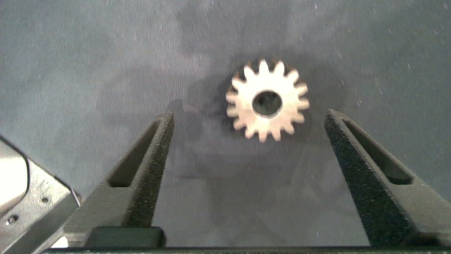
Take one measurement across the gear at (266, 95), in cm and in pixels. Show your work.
Real span ≈ 3.6 cm
Endpoints: (265, 61), (269, 132)
Span in pixels = √((269 - 265)² + (132 - 61)²) = 71 px
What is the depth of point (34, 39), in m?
0.135
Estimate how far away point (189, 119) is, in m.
0.150
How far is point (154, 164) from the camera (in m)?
0.093
